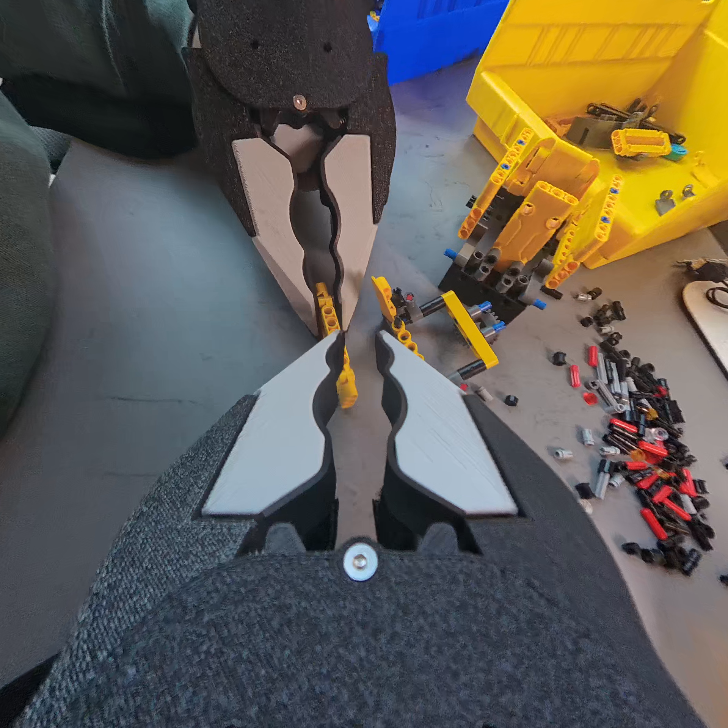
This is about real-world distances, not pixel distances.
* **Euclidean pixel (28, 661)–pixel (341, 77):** 10.7in
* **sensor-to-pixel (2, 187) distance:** 6.3in
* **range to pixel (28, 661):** 4.6in
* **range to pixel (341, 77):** 5.4in
